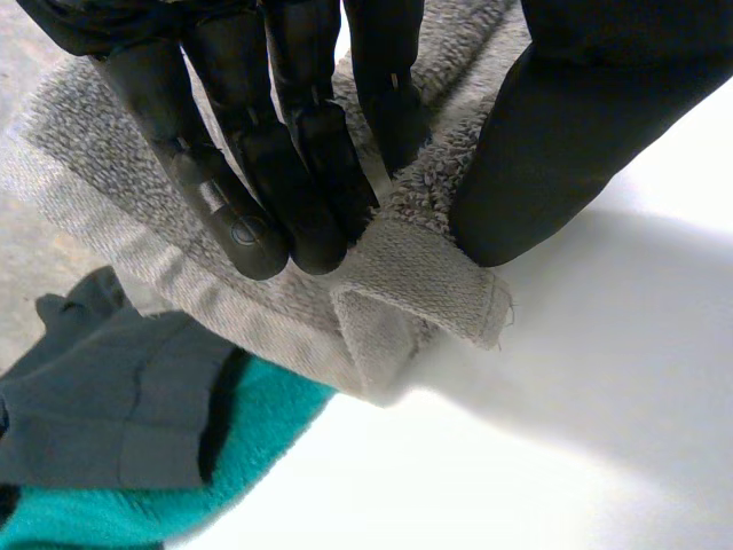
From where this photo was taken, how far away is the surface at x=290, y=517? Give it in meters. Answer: 0.151 meters
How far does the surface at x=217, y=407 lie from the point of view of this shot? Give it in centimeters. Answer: 18.2 centimeters
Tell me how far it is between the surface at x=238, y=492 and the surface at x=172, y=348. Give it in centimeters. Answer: 7.1 centimeters
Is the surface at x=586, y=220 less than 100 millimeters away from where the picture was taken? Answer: No
